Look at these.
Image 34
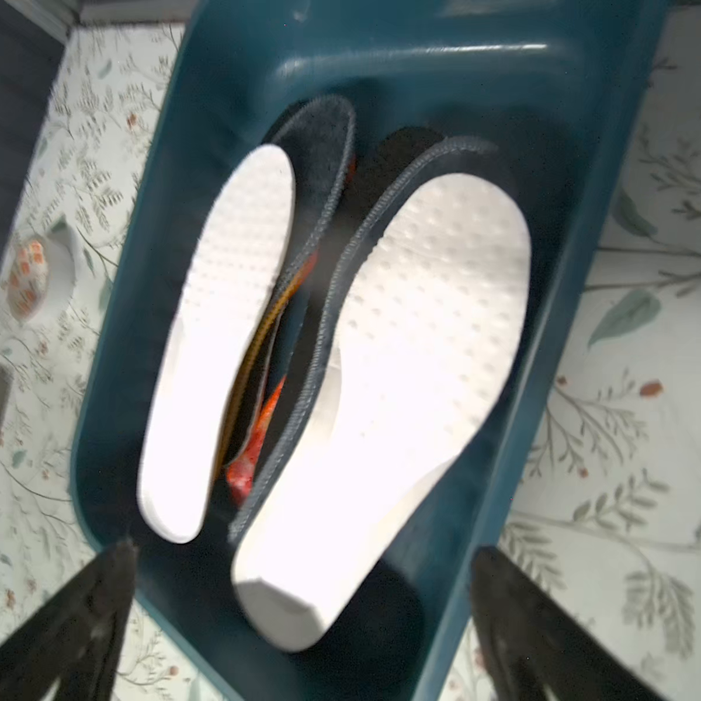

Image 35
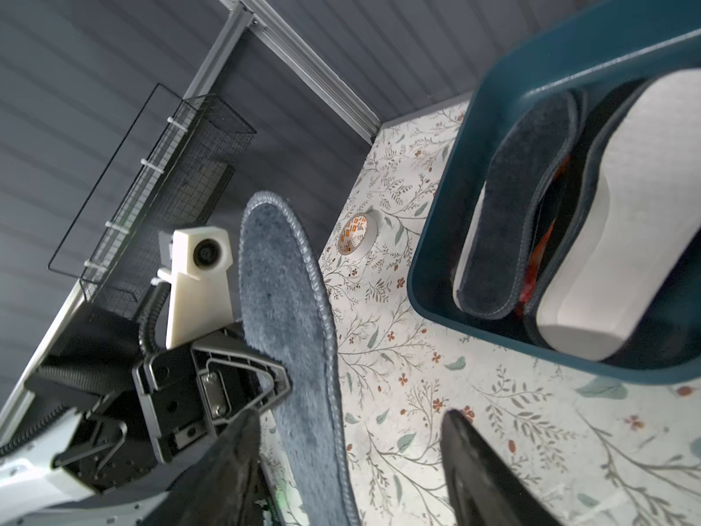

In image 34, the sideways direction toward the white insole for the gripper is left.
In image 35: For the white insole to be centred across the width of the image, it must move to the left.
